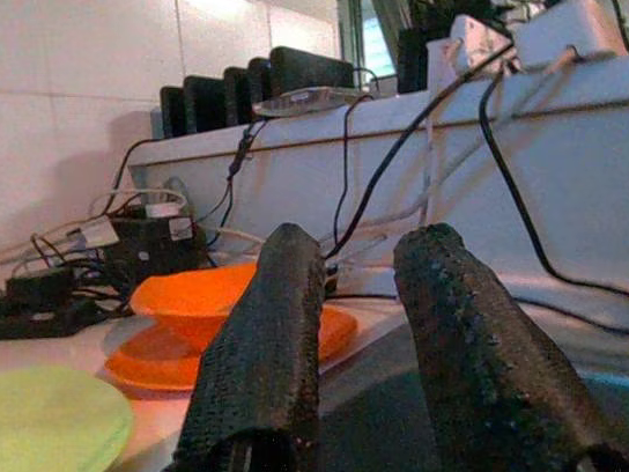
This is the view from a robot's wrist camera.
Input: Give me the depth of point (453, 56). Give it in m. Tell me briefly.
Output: In this image, the depth of point (453, 56) is roughly 0.462 m.
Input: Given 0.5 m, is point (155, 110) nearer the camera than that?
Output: nope
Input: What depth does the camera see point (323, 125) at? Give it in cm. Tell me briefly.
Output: The depth of point (323, 125) is 56.0 cm.
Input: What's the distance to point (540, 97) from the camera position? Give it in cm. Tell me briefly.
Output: The depth of point (540, 97) is 39.8 cm.
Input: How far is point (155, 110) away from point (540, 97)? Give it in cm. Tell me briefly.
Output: In the real scene, point (155, 110) and point (540, 97) are separated by 75.0 cm, point to point.
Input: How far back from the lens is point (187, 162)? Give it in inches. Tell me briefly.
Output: The distance between the lens and point (187, 162) is 31.1 in.
